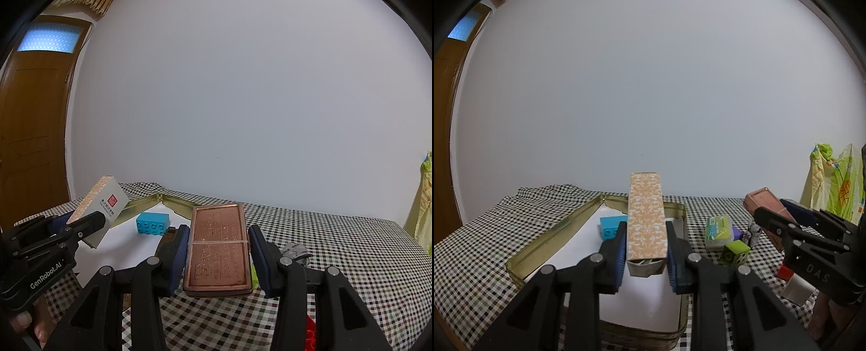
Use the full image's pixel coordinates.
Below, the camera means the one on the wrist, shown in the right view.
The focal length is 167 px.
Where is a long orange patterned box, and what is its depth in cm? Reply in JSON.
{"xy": [647, 221], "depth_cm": 10.5}
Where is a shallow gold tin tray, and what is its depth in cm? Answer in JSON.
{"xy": [553, 237], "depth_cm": 22.2}
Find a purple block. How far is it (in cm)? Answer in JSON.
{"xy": [737, 233], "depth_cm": 25.8}
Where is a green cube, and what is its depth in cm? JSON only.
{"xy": [735, 254], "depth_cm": 18.9}
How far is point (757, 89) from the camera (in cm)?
42.7
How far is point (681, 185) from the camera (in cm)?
53.3
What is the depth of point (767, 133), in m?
0.471
